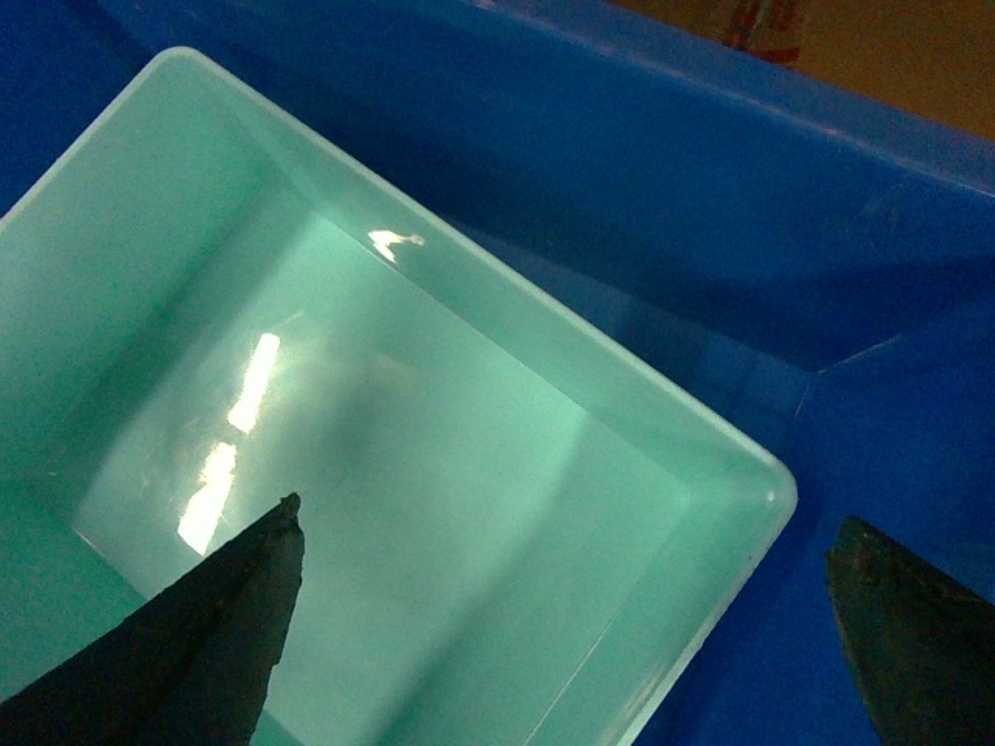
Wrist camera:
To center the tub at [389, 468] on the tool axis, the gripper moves 7.0 cm left and 12.7 cm down.
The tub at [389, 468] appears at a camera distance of 32.0 cm.
